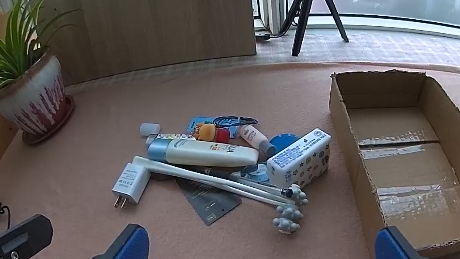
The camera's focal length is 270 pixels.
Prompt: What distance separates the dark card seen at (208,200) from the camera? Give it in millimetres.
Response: 316 mm.

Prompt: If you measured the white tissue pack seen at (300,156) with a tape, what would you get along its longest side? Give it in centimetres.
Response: 8.0 cm.

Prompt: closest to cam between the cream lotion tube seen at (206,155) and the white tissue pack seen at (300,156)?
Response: The white tissue pack.

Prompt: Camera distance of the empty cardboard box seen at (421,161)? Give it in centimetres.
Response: 32.1 cm.

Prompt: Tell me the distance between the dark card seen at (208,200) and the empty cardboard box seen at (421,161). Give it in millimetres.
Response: 286 mm.

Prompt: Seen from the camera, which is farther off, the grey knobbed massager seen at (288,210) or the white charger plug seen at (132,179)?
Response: The white charger plug.

